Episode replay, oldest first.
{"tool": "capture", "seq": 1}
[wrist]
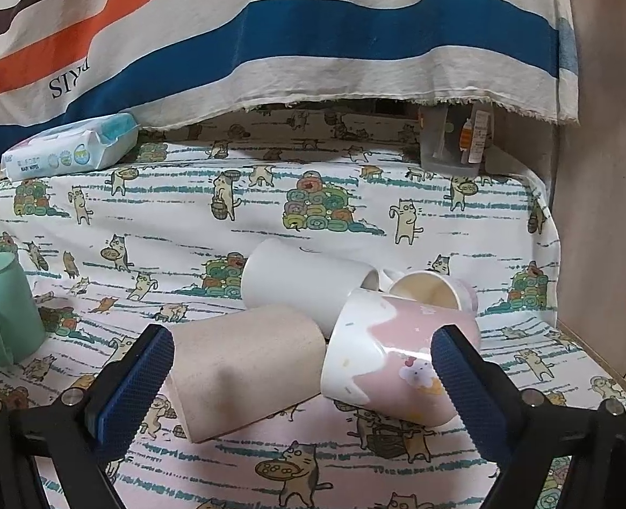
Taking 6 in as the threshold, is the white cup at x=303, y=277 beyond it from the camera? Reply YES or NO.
YES
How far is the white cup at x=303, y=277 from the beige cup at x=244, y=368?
5 in
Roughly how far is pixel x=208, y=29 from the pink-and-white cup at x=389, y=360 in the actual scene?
15 in
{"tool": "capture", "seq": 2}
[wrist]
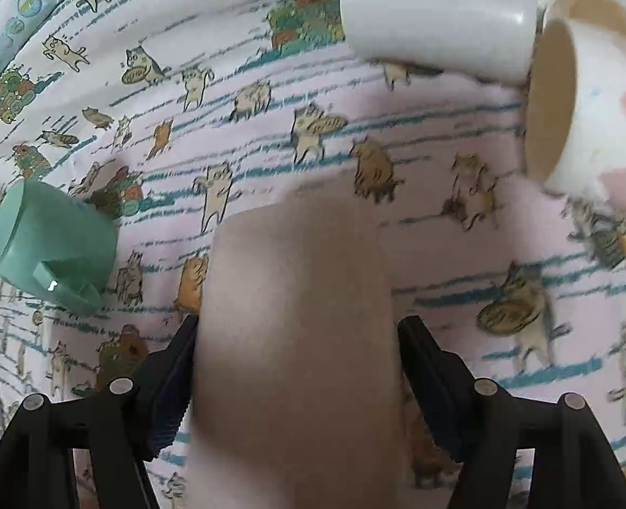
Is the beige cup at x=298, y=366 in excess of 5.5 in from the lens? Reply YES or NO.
NO
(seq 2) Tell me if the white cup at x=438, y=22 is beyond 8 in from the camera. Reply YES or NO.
NO
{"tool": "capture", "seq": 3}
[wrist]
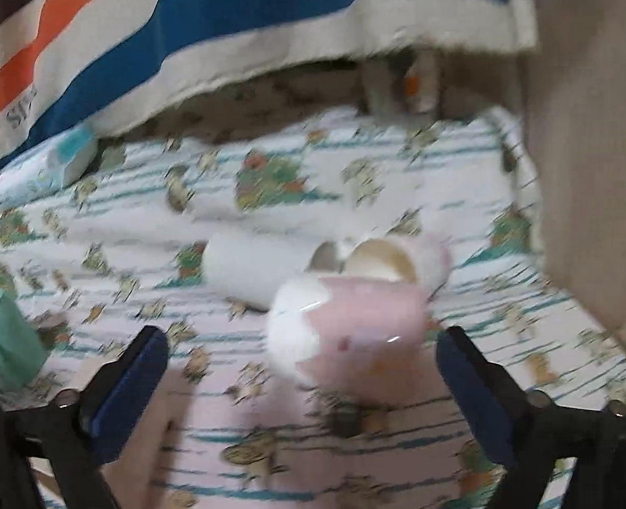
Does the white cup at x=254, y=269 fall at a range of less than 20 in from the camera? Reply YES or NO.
YES
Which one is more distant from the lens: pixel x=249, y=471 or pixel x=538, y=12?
pixel x=538, y=12
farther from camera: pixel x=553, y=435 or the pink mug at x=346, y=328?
the pink mug at x=346, y=328
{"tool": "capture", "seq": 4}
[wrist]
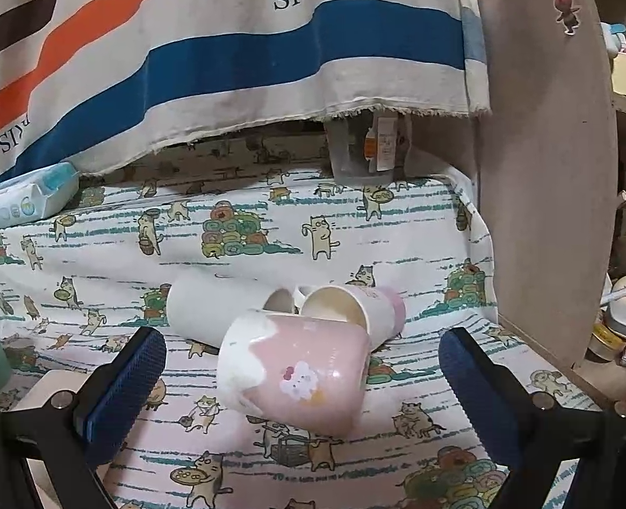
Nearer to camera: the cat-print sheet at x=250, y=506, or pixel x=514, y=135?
the cat-print sheet at x=250, y=506
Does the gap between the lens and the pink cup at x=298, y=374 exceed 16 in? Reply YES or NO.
NO
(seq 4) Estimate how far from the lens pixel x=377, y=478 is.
7 in
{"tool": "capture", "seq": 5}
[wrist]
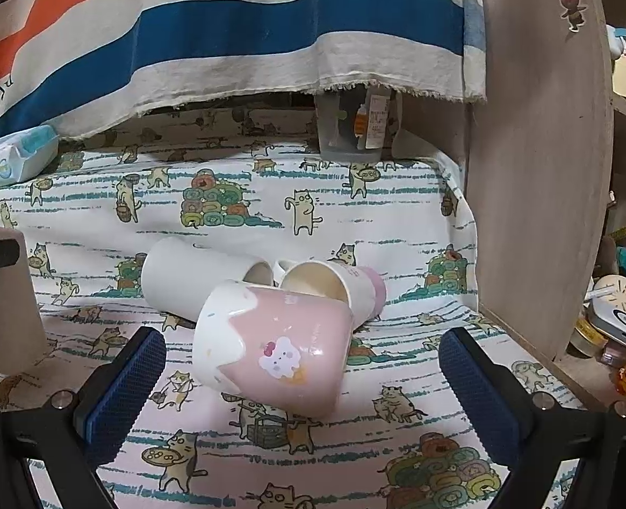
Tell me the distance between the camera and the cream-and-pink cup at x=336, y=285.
11 in
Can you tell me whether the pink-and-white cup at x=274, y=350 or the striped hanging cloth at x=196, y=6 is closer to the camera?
the pink-and-white cup
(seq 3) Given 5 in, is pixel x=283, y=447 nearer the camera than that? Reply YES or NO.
NO
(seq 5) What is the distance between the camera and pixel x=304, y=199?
14 in
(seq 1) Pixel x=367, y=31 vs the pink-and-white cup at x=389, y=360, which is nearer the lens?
the pink-and-white cup at x=389, y=360
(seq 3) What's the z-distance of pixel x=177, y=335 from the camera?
12 in
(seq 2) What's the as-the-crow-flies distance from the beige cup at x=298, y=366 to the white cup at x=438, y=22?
7 in
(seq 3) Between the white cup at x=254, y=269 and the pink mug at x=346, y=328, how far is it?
5 in
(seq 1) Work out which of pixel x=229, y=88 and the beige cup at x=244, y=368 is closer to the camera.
the beige cup at x=244, y=368
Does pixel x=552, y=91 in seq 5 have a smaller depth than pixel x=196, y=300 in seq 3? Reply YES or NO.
YES
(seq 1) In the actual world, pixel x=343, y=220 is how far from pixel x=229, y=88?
8 in
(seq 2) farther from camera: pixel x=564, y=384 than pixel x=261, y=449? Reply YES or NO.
YES
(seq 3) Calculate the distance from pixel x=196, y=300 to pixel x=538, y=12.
19 in
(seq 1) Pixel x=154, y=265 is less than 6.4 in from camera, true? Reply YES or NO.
NO
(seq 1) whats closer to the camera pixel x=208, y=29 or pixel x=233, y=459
pixel x=233, y=459
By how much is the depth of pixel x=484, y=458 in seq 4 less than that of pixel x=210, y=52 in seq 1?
6 in
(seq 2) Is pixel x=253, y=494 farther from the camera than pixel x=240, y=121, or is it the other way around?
pixel x=240, y=121
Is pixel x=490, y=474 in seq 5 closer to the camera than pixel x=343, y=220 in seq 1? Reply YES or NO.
YES
